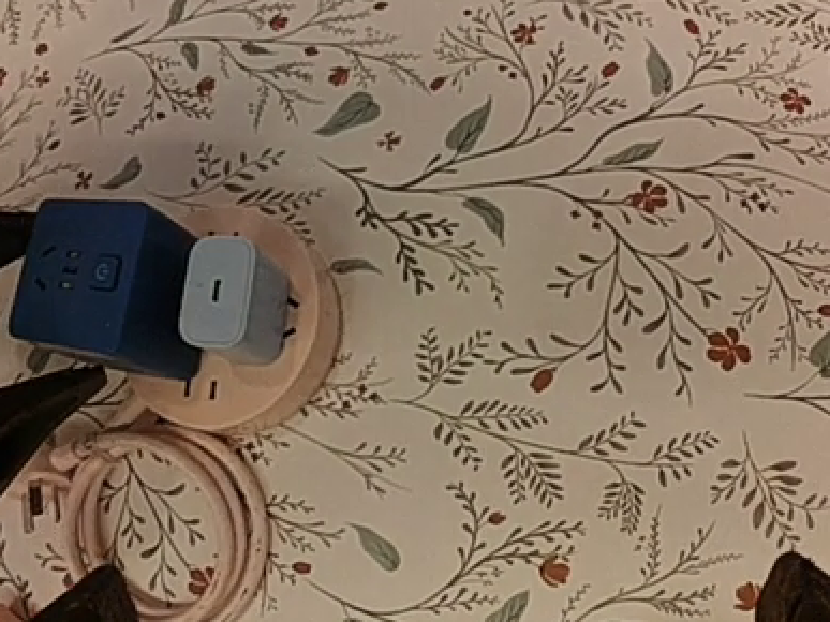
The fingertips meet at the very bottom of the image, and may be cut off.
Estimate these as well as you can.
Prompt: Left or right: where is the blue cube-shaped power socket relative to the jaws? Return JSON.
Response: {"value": "left"}

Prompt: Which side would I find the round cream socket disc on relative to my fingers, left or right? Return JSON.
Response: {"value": "left"}

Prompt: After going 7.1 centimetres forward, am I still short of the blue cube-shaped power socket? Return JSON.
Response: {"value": true}

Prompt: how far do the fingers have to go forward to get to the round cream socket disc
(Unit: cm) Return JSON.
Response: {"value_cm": 18.1}

